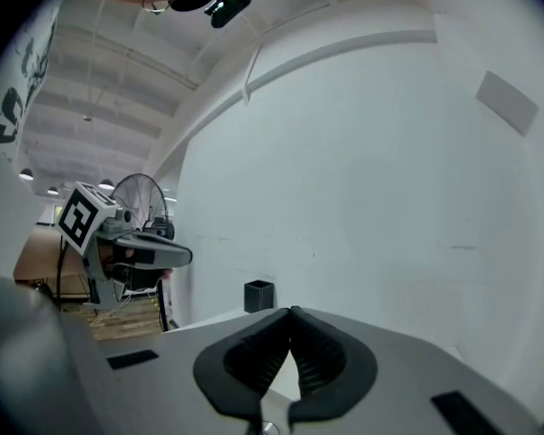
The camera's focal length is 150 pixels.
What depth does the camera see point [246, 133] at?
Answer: Maybe 0.920 m.
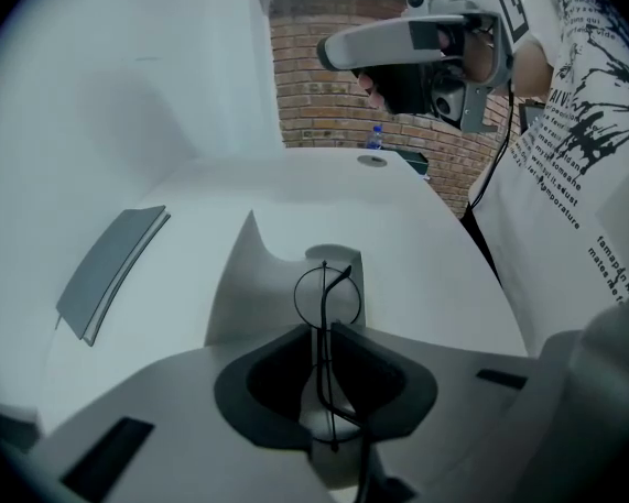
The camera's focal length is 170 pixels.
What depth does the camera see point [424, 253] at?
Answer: Maybe 0.165 m.
